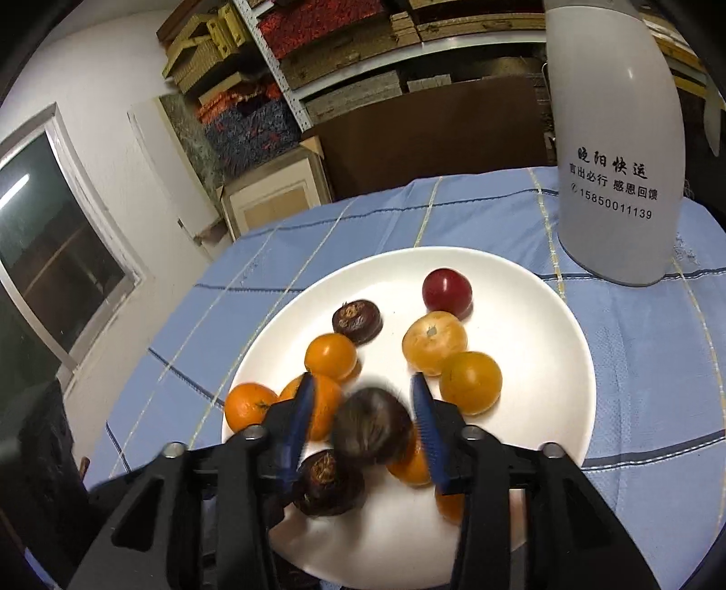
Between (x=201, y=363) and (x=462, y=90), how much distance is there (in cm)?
100.4

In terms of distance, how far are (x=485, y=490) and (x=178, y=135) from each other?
1644 millimetres

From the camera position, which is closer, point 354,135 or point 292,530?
point 292,530

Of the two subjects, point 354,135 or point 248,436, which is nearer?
point 248,436

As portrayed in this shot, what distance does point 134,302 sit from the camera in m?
0.959

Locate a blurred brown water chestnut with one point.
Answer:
(372, 425)

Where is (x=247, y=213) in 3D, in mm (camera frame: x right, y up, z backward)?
(-572, 464, -1222)

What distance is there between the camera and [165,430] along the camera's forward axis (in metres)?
0.249

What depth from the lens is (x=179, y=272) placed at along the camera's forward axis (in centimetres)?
114.4

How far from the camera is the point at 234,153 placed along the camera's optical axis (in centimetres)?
117.0

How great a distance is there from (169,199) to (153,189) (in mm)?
110

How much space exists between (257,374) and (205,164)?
1.477 metres

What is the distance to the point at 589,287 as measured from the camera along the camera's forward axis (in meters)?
0.185

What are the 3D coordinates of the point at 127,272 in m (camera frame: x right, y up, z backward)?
(-1.105, 0.173, -0.938)

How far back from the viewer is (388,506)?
0.131 meters

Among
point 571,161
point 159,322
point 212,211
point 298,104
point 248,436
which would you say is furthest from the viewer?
point 212,211

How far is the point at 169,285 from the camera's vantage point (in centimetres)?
110.1

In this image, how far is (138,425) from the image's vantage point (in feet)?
0.899
